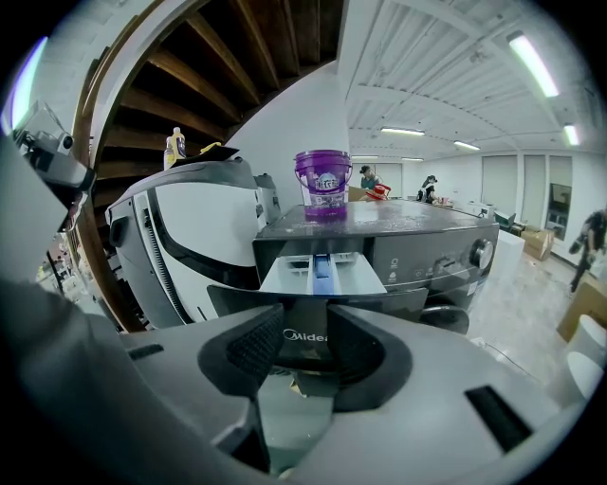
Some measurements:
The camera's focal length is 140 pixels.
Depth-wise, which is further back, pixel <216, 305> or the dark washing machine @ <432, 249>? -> the dark washing machine @ <432, 249>
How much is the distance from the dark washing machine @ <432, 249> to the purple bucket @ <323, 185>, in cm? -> 29.3 centimeters
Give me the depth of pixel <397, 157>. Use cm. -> 498.6 centimeters
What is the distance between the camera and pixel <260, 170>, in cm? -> 152.7 centimeters
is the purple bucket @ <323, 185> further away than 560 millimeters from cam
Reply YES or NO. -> NO
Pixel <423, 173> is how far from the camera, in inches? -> 179.1 inches
